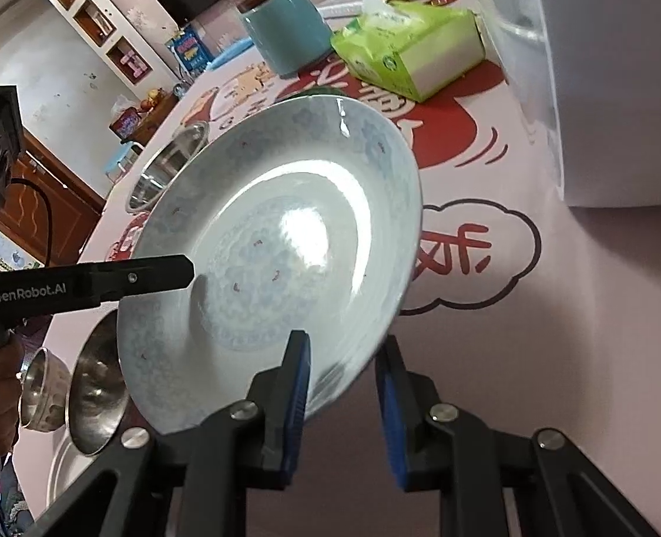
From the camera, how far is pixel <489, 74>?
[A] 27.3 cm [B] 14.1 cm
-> A
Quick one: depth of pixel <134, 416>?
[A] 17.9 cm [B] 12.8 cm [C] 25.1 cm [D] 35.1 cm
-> A
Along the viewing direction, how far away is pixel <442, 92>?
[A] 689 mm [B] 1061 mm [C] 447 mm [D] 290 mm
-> D
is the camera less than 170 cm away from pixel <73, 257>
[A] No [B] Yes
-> A
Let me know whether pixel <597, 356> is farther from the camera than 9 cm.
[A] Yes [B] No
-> A
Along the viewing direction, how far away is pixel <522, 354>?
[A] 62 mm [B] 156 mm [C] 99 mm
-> B
